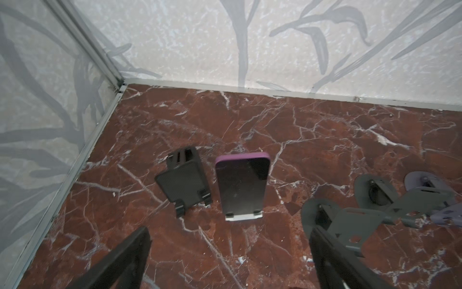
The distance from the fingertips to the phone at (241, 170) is 11.6 centimetres.
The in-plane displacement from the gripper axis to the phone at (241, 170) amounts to 1.6 centimetres to the right and 3.3 centimetres down.
